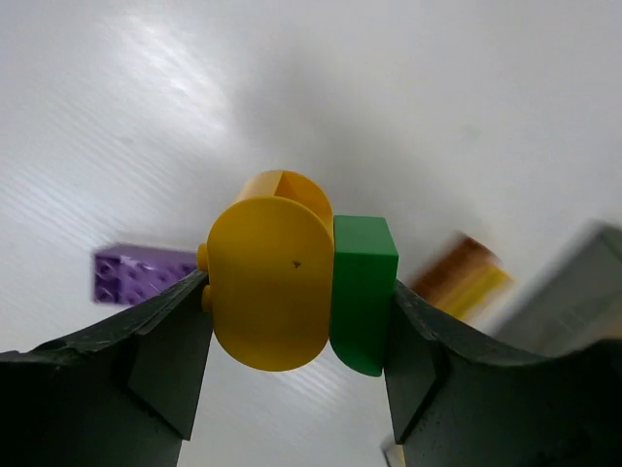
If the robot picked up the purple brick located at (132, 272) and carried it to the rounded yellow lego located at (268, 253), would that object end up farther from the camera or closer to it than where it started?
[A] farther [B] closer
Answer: B
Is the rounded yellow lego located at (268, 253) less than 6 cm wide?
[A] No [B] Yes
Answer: B
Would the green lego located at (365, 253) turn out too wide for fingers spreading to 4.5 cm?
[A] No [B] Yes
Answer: A
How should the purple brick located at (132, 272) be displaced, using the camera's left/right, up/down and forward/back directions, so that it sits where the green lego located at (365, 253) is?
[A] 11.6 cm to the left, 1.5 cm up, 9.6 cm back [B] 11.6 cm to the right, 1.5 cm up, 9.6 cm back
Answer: B
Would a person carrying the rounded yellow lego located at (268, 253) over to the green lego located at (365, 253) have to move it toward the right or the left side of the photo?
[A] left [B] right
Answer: B
